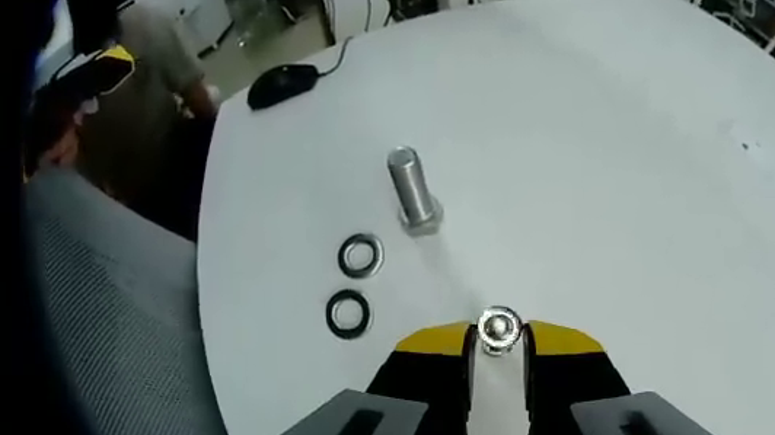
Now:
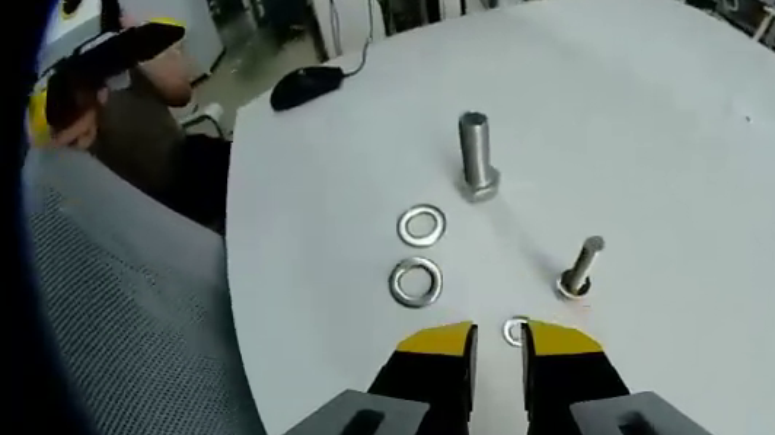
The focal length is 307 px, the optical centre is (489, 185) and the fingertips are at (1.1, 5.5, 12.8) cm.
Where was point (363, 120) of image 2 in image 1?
[333, 123]
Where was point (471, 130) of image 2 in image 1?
[401, 169]
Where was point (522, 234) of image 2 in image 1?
[458, 273]
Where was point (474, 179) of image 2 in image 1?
[412, 213]
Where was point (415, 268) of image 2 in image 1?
[350, 299]
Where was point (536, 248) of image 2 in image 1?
[472, 287]
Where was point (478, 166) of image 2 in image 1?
[415, 202]
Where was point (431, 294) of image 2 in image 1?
[363, 326]
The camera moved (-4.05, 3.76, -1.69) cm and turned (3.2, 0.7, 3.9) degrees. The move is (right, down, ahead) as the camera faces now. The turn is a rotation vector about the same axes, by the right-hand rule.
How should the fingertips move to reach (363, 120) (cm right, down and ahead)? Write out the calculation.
Same point in image 1: (333, 123)
Lens distortion: too large to triangulate
Estimated depth ≈ 30.6 cm
Right of the camera ≈ -13.6 cm
Down from the camera ≈ -7.0 cm
Offset = (right, down, depth) - fingertips = (-13.6, -7.0, 30.6) - (1.1, 5.5, 12.8) = (-14.7, -12.5, 17.8) cm
Would closing now pinch that exact spot? no
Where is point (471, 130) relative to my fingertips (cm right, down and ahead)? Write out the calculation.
Same point in image 1: (401, 169)
Lens distortion: small
With the camera's turn undone = (401, 169) rotated by (-3.2, -0.7, -3.9) degrees = (397, 192)
Shift in x = 397 - 471 = -74 px
Pixels from centre = 397 - 489 = -92 px
Depth = (focal length * move right - pixels from centre * move ahead) / shift = (307 * (-4.05) - (-92) * (-1.69)) / (-74) = (-1243.35 - 155.48) / (-74) = -1398.83 / (-74) = 18.9 cm
Right of the camera = (x - centre x) * depth / focal length = (471 - 489) * 18.9 / 307 = -1.1 cm
Down from the camera = (y - centre y) * depth / focal length = (130 - 185) * 18.9 / 307 = -3.4 cm
Offset = (right, down, depth) - fingertips = (-1.1, -3.4, 18.9) - (1.1, 5.5, 12.8) = (-2.2, -8.9, 6.1) cm
Would closing now pinch that exact spot? no
